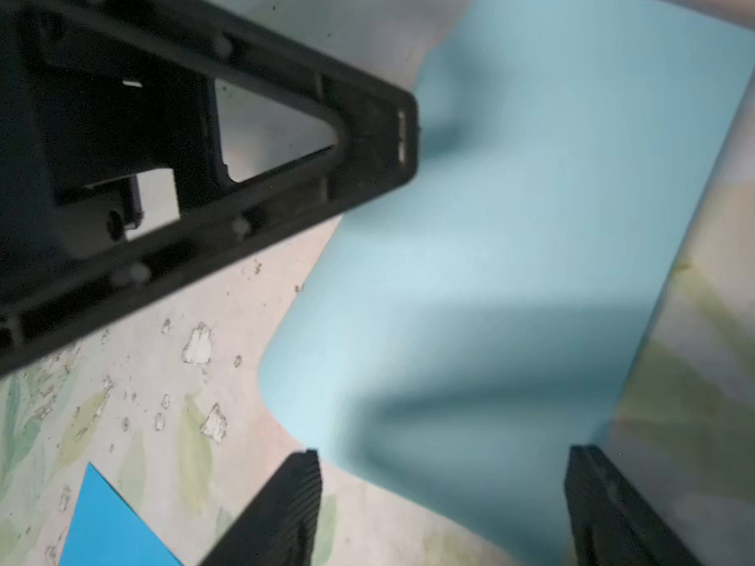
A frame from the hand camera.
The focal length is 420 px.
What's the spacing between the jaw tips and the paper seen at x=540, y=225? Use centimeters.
6.0
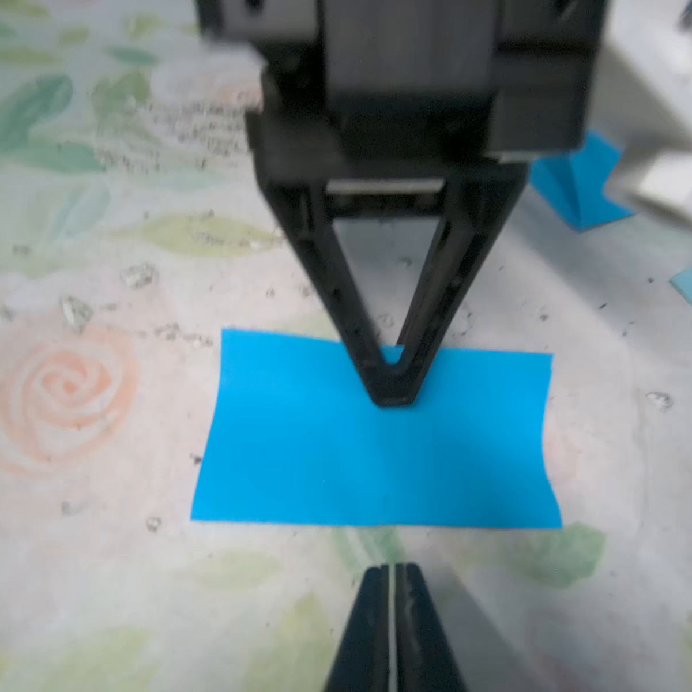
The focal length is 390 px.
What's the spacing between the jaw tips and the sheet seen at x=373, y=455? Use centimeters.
4.2
